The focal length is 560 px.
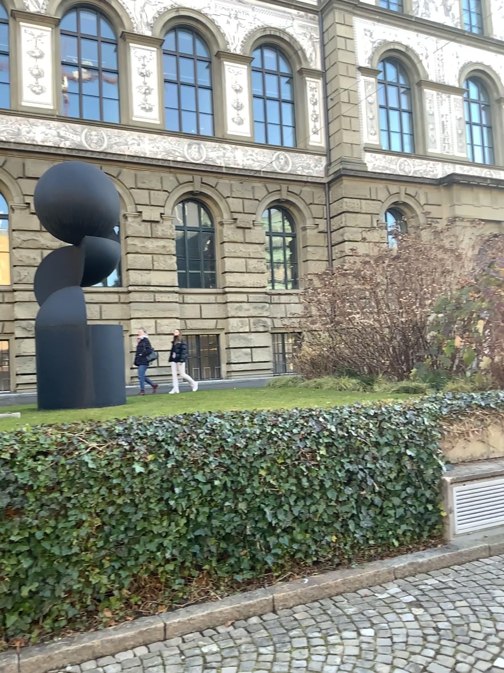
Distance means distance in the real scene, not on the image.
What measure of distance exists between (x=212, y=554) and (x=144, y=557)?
48 centimetres

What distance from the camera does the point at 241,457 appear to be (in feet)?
13.2

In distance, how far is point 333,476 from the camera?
430cm

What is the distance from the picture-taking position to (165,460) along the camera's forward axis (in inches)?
148

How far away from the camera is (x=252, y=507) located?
395 cm

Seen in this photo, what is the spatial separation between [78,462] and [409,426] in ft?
8.82

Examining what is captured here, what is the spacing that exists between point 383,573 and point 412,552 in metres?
0.44

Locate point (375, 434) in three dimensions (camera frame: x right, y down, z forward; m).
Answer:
(1.02, 0.86, 4.59)

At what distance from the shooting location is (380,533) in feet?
14.4

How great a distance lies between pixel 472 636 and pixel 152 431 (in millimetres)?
2310

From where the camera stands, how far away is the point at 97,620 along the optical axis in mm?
3428

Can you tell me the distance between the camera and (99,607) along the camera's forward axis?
347cm

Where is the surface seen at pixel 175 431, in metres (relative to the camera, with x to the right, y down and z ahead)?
(-0.53, 0.72, 3.94)

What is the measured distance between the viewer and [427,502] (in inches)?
182

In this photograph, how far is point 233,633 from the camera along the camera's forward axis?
330 cm

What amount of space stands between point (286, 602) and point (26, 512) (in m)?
1.74

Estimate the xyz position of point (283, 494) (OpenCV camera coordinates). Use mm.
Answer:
(240, 1212, 4102)
